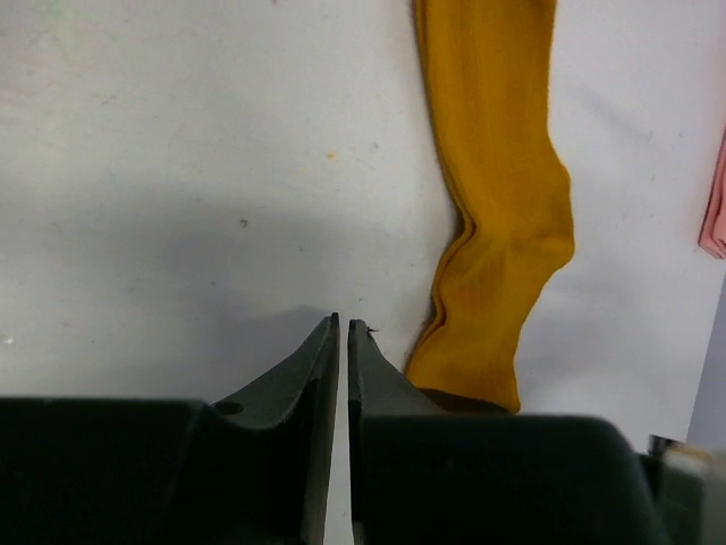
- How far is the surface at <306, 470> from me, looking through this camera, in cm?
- 6.5 centimetres, roughly.
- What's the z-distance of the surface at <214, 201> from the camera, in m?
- 0.145 metres from the camera.
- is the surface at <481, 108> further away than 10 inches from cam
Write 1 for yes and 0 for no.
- 0
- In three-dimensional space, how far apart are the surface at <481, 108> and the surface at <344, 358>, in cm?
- I'd say 15.8 centimetres.
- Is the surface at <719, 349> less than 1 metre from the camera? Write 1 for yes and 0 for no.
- 1
